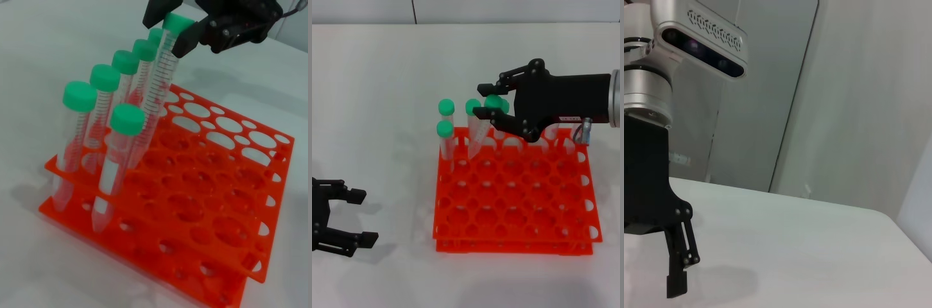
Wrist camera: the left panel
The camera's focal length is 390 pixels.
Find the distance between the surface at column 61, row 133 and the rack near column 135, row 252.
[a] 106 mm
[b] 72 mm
a
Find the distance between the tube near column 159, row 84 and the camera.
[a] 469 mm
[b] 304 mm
b
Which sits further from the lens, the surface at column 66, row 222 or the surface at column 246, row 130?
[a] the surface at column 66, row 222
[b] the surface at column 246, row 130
b
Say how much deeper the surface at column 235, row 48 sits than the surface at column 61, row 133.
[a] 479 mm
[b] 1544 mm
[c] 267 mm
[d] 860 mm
a
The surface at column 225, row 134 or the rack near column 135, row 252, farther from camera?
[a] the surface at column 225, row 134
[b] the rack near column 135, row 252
a
